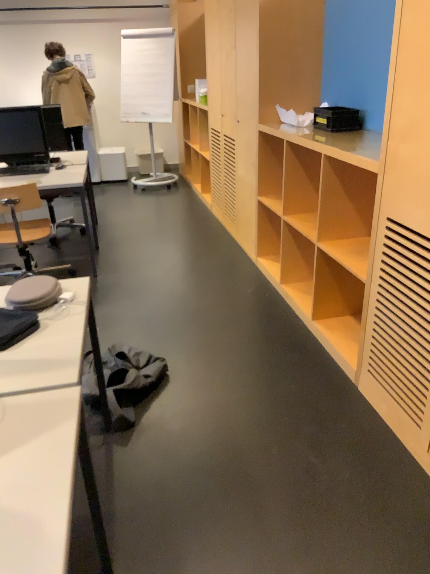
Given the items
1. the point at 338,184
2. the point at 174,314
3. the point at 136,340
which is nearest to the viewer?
the point at 338,184

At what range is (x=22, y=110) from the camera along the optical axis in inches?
149

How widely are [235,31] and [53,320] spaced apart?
3.02 meters

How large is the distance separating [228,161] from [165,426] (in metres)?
2.78

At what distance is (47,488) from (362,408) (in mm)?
1637

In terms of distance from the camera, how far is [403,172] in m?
1.80

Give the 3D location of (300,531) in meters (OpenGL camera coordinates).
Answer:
(0.29, -0.85, -1.63)

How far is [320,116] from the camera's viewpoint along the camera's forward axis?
9.52 feet

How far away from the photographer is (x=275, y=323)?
2945 millimetres

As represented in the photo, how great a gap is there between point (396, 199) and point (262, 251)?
190 centimetres

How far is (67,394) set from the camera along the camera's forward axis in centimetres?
118

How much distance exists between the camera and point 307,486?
1.80m

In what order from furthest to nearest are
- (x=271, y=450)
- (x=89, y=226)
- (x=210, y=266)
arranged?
(x=210, y=266), (x=89, y=226), (x=271, y=450)

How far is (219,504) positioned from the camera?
1740 millimetres

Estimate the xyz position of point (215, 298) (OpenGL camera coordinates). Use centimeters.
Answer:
(1, -12, -327)

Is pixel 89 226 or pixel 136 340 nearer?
pixel 136 340

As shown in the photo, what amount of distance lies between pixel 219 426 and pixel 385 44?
2.11 meters

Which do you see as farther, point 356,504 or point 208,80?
point 208,80

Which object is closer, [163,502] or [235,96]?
[163,502]

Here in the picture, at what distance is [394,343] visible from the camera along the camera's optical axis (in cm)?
199

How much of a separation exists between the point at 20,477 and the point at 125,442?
114 centimetres

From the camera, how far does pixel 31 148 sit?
12.7ft

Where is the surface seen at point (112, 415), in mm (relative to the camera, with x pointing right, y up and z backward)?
(-452, -593, -2123)
